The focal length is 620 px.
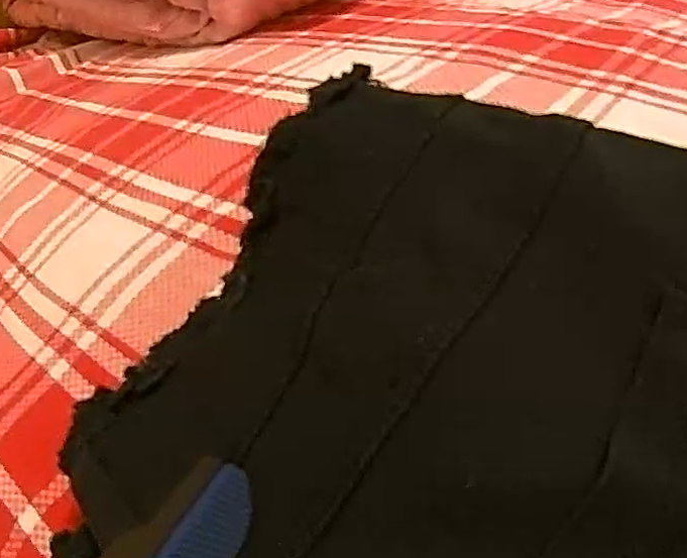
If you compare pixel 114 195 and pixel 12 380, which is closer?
pixel 12 380

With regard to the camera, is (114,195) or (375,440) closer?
(375,440)

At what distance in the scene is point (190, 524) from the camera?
0.090 m

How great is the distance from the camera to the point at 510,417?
0.358 ft

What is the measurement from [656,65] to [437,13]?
168 mm

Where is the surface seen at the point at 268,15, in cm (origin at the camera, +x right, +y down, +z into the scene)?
(-6.2, -18.8, 42.1)

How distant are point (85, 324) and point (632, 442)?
0.592 feet

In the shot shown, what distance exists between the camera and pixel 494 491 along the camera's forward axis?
0.332 ft

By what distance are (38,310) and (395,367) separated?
0.167 m

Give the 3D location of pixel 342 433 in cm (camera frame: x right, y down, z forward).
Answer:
(-0.1, 2.9, 11.7)

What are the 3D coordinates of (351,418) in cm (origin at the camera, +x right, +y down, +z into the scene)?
(0.1, 2.7, 11.8)

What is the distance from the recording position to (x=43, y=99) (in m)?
0.419

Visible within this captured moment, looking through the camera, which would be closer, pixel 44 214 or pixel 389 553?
pixel 389 553

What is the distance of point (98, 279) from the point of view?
22.3cm

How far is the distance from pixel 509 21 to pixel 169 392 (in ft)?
1.047

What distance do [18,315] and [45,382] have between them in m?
0.049

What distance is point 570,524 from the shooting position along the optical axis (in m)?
0.095

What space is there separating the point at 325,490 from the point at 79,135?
0.300 m

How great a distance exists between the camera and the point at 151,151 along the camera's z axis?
0.948ft

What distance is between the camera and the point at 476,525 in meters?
0.100

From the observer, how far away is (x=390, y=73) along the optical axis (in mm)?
303

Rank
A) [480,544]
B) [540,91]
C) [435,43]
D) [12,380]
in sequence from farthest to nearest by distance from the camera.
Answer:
[435,43], [540,91], [12,380], [480,544]

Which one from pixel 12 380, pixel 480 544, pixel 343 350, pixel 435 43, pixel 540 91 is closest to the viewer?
pixel 480 544
